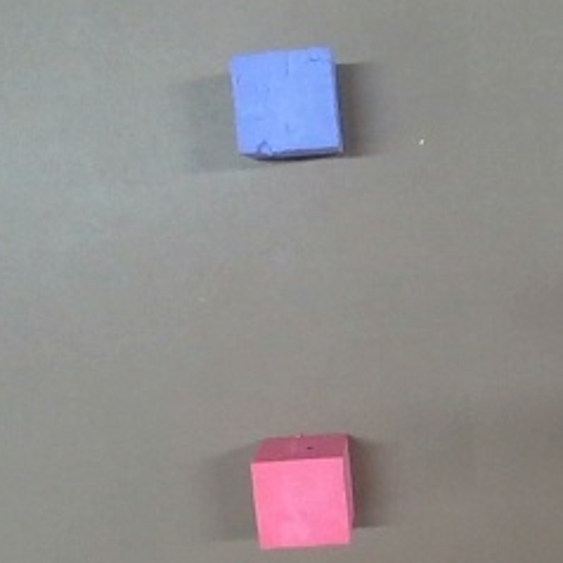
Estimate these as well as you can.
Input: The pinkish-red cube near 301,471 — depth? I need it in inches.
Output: That's 23.2 in.
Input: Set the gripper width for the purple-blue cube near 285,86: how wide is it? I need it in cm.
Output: 6.2 cm
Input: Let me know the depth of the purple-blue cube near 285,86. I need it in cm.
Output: 55.0 cm from the camera.
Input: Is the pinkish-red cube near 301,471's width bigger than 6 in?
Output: nope
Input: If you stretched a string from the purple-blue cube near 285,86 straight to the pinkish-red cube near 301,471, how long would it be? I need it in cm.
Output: approx 23.9 cm
